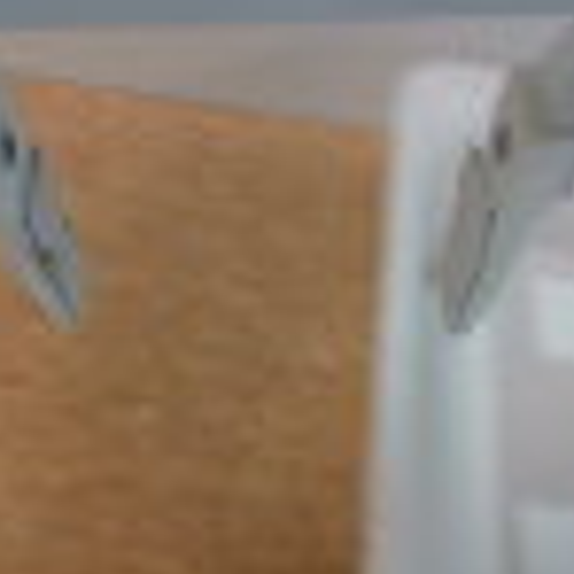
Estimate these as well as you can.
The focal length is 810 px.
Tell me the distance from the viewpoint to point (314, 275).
Its depth is about 42.7 cm.
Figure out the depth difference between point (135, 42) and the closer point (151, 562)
Something like 11.4 cm.
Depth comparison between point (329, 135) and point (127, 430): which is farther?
Point (329, 135) is further away.
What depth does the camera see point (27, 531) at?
Looks like 34.2 cm.
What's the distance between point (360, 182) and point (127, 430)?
Around 19.3 cm.
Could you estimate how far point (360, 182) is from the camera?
The depth is 46.4 cm.
